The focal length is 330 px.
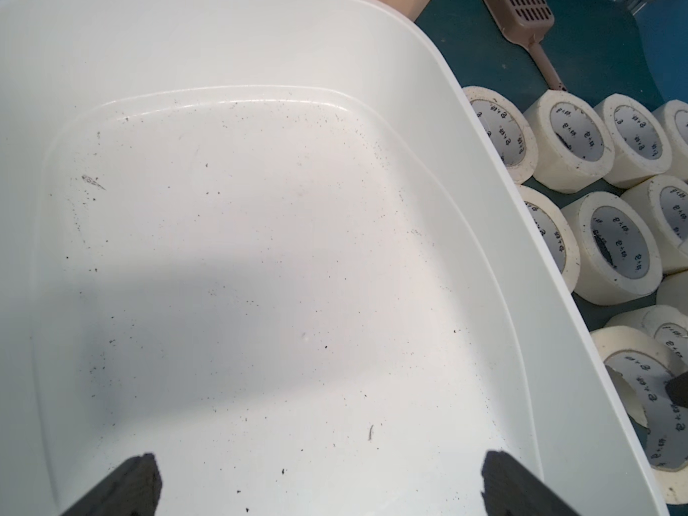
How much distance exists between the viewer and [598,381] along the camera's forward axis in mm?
229

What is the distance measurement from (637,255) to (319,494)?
41.0 centimetres

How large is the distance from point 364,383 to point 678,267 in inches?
16.56

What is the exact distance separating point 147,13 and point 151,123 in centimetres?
6.9

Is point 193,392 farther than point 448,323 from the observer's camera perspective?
No

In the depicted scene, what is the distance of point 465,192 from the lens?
11.06 inches

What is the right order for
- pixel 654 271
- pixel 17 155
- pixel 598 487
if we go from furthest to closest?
pixel 654 271 → pixel 598 487 → pixel 17 155

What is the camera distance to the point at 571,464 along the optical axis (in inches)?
9.79

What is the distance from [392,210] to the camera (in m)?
0.312

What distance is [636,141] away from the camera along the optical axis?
0.465 metres

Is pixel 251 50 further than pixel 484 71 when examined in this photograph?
No

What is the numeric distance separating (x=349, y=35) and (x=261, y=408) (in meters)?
0.297

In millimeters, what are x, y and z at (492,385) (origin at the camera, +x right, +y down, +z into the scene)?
(124, 100, 290)

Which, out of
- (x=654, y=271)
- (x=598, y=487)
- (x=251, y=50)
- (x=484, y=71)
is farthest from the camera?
(x=484, y=71)

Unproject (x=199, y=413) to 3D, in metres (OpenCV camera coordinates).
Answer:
(-0.095, 0.095, 0.212)

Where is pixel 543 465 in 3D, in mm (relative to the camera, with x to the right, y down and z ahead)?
(151, 148, 265)

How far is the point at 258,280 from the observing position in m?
0.251

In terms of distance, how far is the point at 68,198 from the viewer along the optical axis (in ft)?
0.725

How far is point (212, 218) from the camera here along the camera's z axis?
0.252 meters

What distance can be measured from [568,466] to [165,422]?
28.0cm

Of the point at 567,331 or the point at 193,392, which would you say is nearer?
the point at 193,392

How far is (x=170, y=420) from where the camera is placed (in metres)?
0.206
